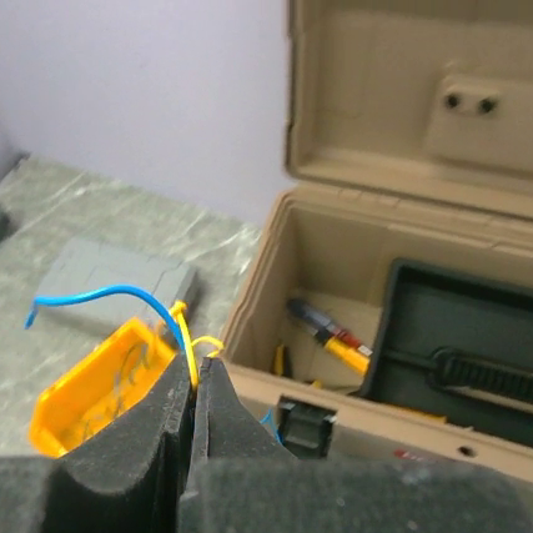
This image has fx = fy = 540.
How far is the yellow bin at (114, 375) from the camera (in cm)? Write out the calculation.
Physical size: about 18.6 cm
Edge pixels: (33, 445), (160, 338)
Size in pixels = sqrt((160 - 33)^2 + (445 - 338)^2) = 166 px
Distance from the camera = focal length * physical size / size in pixels = 540 * 18.6 / 166 = 60.5 cm
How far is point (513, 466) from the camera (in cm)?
41.5
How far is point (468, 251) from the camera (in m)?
0.55
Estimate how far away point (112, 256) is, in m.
0.73
